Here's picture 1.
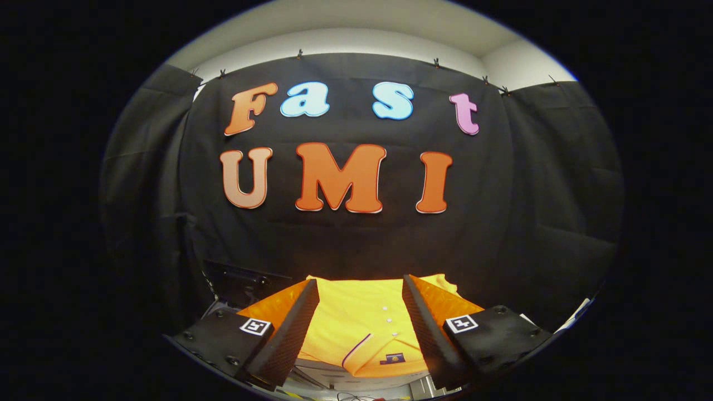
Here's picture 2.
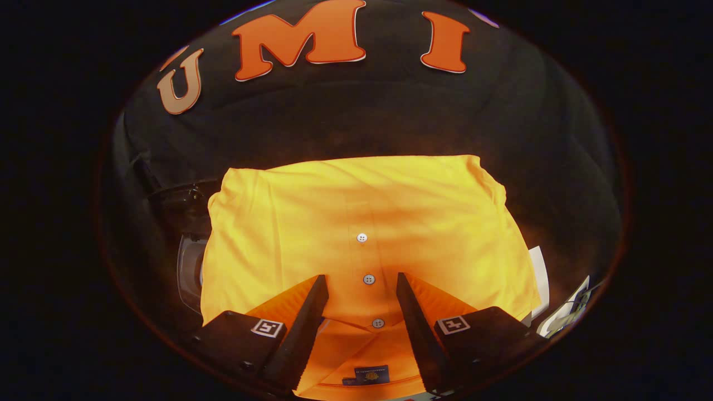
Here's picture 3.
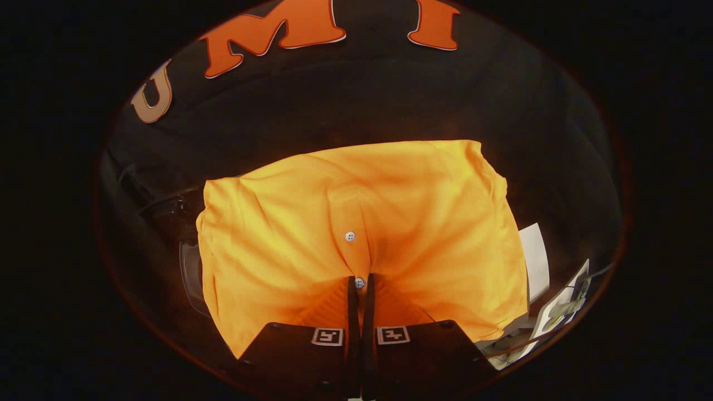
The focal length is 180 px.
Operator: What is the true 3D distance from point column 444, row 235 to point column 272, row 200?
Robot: 17.3 cm
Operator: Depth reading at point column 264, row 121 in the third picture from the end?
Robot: 67.2 cm
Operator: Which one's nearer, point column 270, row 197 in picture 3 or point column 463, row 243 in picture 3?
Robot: Point column 463, row 243 in picture 3
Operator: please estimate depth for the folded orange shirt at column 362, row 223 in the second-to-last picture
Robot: 15.9 cm
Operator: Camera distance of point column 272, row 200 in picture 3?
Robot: 17.2 cm
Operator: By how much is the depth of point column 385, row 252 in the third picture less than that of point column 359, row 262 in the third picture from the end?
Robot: 65.7 cm
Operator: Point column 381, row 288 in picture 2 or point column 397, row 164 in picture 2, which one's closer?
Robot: Point column 381, row 288 in picture 2
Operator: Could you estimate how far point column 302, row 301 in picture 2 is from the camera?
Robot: 9.3 cm
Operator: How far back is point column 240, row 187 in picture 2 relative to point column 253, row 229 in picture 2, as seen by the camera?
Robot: 3.2 cm
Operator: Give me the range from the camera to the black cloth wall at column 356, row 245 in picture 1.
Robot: 79.1 cm
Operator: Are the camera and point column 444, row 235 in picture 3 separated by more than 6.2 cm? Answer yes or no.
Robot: Yes
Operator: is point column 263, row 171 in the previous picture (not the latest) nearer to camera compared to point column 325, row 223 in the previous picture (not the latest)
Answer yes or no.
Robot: No
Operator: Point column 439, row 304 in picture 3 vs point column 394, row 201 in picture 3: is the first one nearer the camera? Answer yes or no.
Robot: Yes
